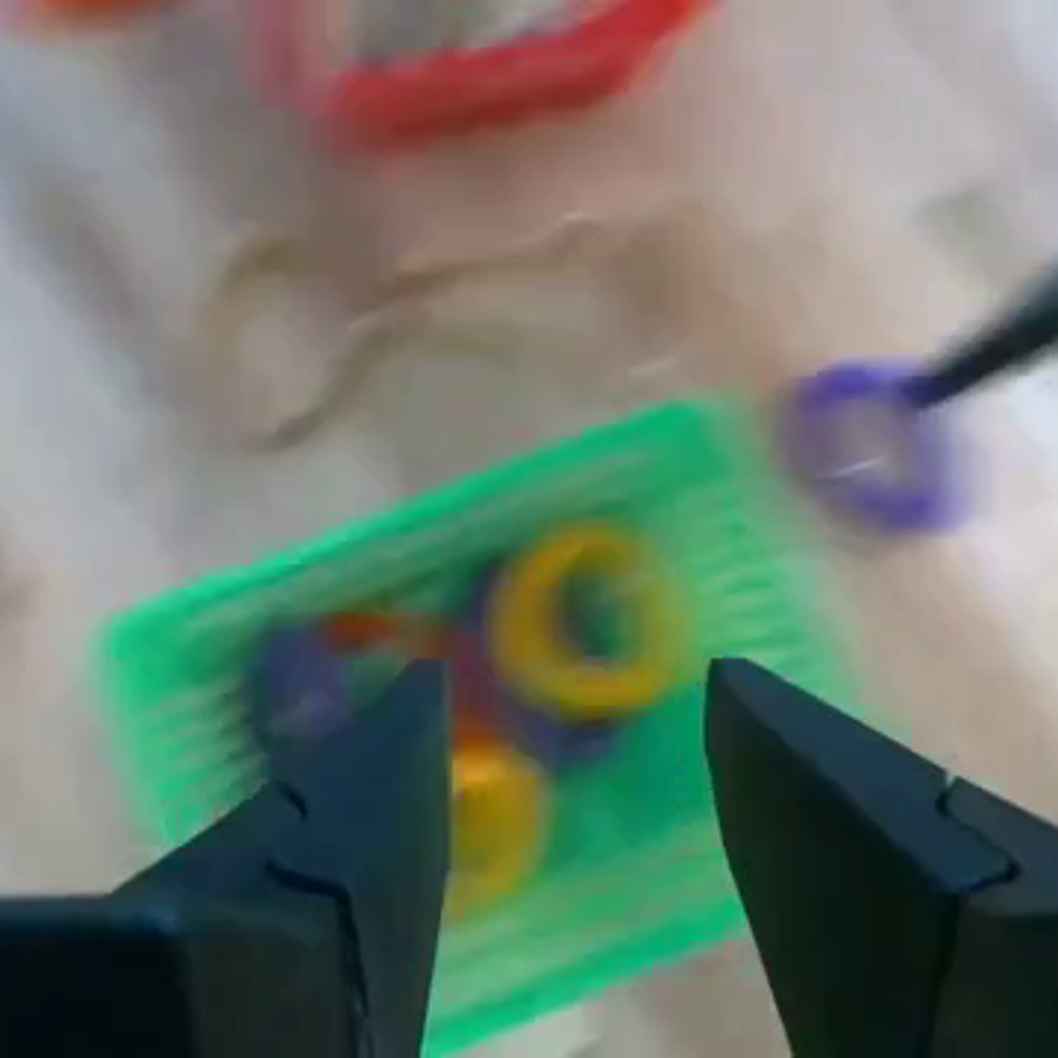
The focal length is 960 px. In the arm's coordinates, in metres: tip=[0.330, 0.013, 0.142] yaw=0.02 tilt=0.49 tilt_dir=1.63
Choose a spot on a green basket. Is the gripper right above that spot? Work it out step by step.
Green basket: at (477, 706)
Going straight down, the gripper lands at: (557, 669)
Gap right in the image ≈ -0.022 m
Gap up in the image ≈ -0.010 m
Image right, in the arm's axes = (cos(yaw), sin(yaw)) = (cos(0.02), sin(0.02)) = (1.000, 0.020)
Image up, in the arm's axes = (-sin(yaw), cos(yaw)) = (-0.020, 1.000)
Move = gap right × image right + gap up × image up = -0.022 × (1.000, 0.020) + (-0.010) × (-0.020, 1.000) = (-0.022, -0.010) m
Target = tip + move = (0.330, 0.013) + (-0.022, -0.010) = (0.308, 0.003) m
Distance to move = √((-0.022)² + (-0.010)²) = 0.024 m
Lined up (within 0.02 m)? 0.024 ≥ 0.02, so no
